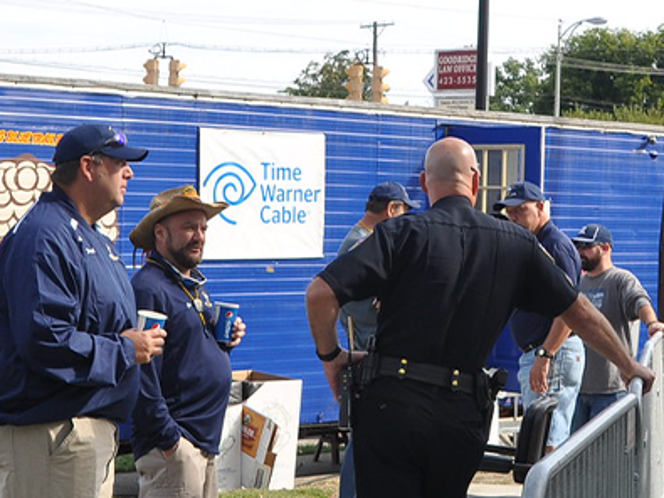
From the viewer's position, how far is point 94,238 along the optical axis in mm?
4743

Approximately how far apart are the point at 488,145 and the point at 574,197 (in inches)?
42.9

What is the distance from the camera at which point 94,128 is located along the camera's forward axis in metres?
4.87

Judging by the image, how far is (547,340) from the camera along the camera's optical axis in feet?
22.8

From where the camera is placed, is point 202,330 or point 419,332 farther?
point 202,330

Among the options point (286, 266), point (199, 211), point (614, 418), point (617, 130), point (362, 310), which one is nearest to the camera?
point (614, 418)

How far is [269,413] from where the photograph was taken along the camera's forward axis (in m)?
10.8

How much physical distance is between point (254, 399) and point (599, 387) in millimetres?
2394

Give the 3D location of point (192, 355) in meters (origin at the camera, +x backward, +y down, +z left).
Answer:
(-5.80, 0.38, 0.50)

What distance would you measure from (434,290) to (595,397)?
15.3ft

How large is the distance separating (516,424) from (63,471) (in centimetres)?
860

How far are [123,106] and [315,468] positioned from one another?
344cm

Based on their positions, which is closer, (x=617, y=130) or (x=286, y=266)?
(x=286, y=266)

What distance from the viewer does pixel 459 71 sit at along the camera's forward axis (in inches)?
1006

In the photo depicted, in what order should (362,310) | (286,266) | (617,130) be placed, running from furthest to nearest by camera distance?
(617,130), (286,266), (362,310)

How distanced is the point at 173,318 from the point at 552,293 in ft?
4.70

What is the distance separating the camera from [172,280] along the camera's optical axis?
18.9 ft

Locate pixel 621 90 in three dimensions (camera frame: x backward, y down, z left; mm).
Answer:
(-78528, -7704, -14020)

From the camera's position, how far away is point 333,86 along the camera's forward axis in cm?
6026

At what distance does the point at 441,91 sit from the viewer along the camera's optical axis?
25.4m

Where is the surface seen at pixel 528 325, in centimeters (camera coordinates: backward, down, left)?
(-783, 37, -95)

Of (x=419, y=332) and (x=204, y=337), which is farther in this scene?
(x=204, y=337)

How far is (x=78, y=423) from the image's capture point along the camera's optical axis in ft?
15.0
